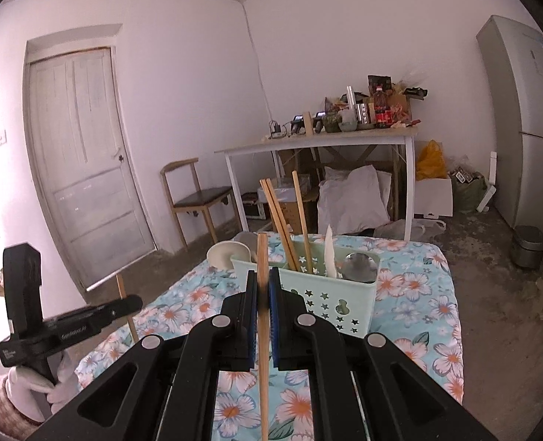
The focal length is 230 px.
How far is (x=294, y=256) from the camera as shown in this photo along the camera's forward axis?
0.292m

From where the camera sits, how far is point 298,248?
0.297 m

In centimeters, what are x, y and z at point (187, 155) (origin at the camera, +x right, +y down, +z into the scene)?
(-70.8, -55.1, 177.9)

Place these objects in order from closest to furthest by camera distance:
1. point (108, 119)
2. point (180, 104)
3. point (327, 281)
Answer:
point (327, 281) < point (108, 119) < point (180, 104)

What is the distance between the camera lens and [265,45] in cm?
212.8

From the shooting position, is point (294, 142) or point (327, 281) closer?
point (327, 281)

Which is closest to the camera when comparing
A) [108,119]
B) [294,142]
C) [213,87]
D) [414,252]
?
[414,252]

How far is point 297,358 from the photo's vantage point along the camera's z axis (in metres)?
0.064

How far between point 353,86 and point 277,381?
7.610ft

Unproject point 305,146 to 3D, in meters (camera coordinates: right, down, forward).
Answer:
(0.170, -0.371, 1.088)

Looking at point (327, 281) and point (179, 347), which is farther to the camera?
point (327, 281)

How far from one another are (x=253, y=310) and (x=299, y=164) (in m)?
1.976

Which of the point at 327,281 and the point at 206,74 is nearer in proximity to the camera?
the point at 327,281

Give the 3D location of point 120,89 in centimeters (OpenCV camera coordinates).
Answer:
(-114.5, -101.6, 124.9)

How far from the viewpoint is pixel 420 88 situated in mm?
1362

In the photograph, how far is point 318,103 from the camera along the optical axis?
6.927 feet

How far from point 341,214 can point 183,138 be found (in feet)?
4.587

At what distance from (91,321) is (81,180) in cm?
174.9

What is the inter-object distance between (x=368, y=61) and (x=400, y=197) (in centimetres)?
132.4

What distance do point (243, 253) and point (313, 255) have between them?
91mm

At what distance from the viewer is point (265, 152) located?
252.3 centimetres

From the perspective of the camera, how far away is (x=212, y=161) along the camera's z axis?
1.983 meters

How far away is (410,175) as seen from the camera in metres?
0.842
